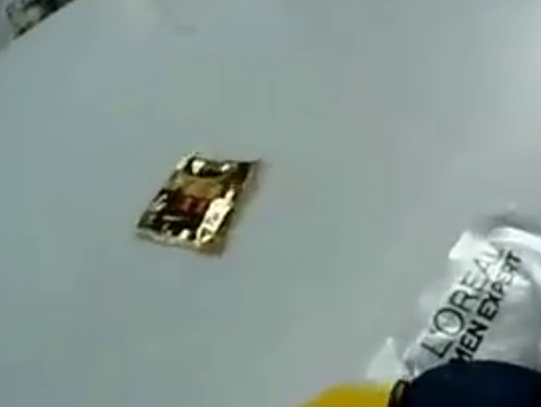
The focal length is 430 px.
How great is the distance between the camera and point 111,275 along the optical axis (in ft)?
0.744

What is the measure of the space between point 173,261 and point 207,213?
0.033 meters

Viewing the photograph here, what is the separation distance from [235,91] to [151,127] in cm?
7.1

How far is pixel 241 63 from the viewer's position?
0.350 meters

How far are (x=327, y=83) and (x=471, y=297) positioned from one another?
19.3 cm

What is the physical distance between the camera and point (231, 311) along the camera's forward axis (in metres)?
0.190

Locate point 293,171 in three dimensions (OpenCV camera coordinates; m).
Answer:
(0.013, -0.018, 0.240)

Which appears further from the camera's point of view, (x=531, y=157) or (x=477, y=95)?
(x=477, y=95)

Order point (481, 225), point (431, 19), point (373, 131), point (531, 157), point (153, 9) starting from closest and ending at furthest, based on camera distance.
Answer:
1. point (481, 225)
2. point (531, 157)
3. point (373, 131)
4. point (431, 19)
5. point (153, 9)

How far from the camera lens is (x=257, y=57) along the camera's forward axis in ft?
1.152

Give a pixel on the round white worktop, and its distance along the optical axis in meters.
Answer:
(277, 47), 0.356 meters

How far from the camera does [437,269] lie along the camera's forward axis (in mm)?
172

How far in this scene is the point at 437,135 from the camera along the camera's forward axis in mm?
230

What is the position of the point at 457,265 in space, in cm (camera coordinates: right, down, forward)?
(7.9, 2.7, 16.6)

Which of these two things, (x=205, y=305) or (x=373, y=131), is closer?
(x=205, y=305)

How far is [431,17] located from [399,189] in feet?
0.731

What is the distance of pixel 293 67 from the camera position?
322mm

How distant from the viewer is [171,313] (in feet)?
0.652
